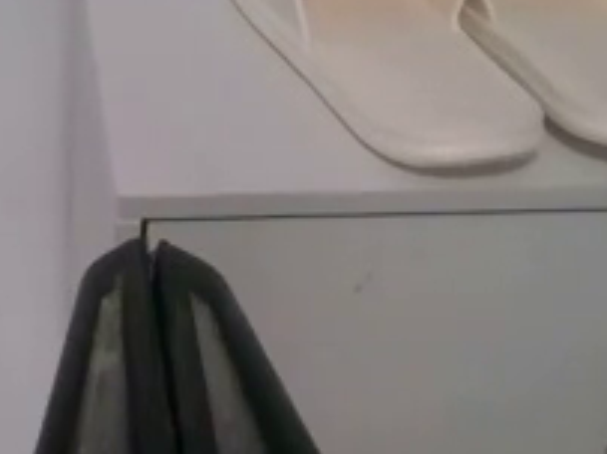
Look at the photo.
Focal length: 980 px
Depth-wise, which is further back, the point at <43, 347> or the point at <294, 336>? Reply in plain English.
That would be the point at <43, 347>.
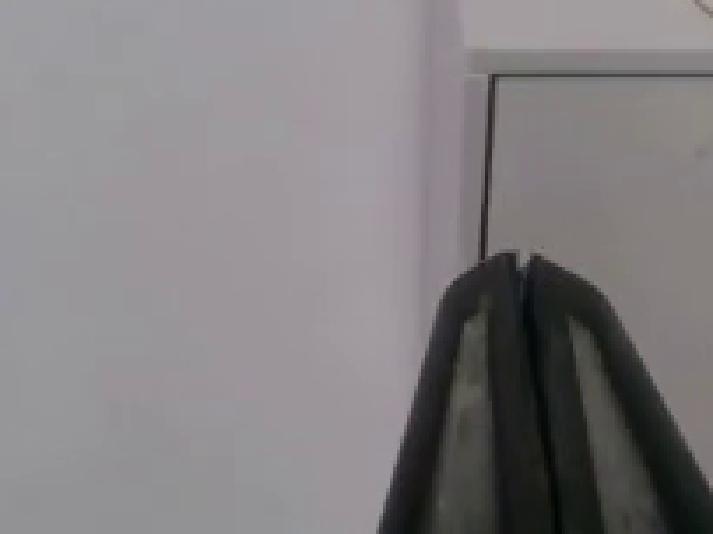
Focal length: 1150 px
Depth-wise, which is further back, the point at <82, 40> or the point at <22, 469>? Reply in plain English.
That would be the point at <22, 469>.
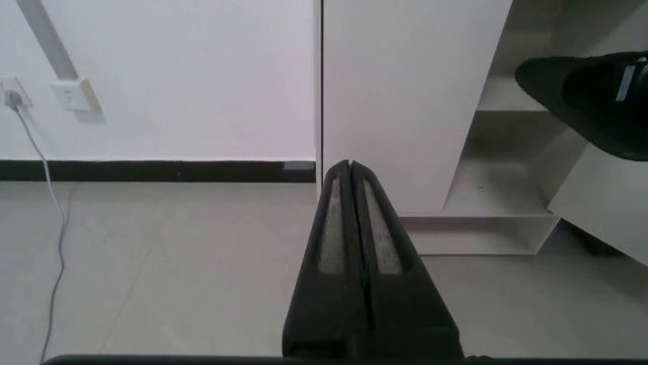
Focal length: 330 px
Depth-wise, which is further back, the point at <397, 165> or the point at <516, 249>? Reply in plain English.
That would be the point at <516, 249>.
